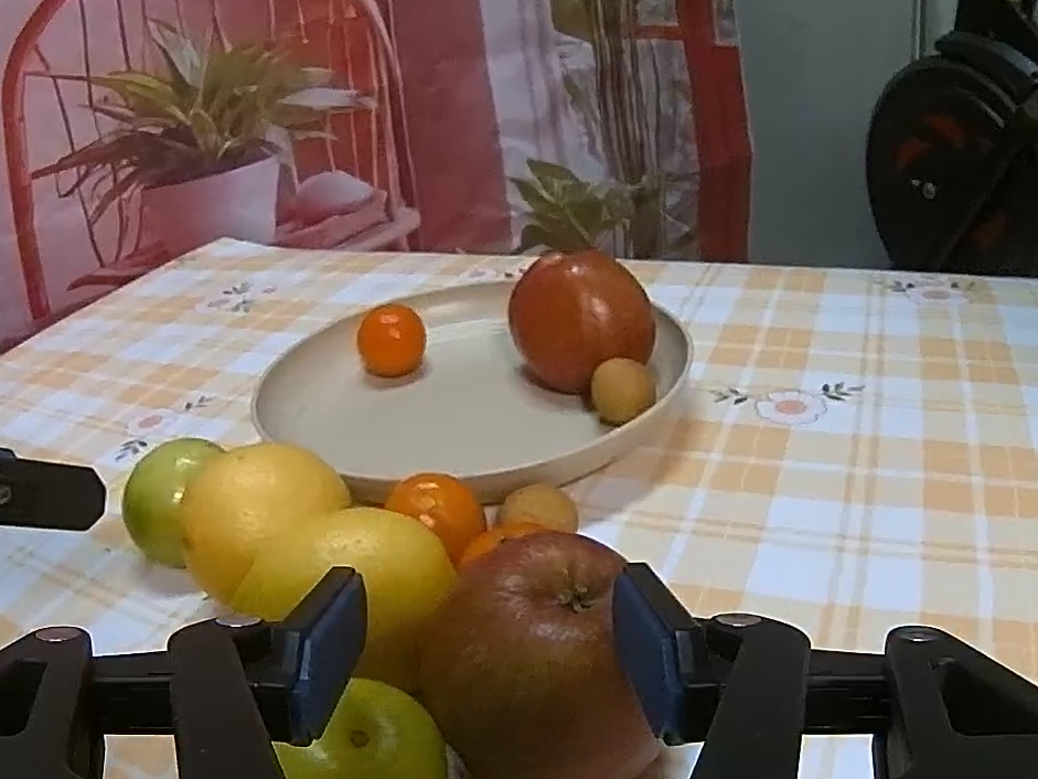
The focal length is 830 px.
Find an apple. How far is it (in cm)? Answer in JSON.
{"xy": [530, 696], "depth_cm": 16.3}
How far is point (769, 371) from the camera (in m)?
0.375
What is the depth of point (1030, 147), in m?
1.013
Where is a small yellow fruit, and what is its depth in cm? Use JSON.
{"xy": [254, 492], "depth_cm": 24.8}
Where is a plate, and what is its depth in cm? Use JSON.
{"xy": [469, 417], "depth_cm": 36.5}
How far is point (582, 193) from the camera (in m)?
0.983
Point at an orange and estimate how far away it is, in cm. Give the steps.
Pixel: (457, 507)
Endpoints: (404, 479), (476, 536)
Size in pixels = sqrt((476 - 404)^2 + (536 - 479)^2) = 92 px
True size ≈ 3.0 cm
Depth = focal length * true size / size in pixels = 830 * 3.0 / 92 = 27.1 cm
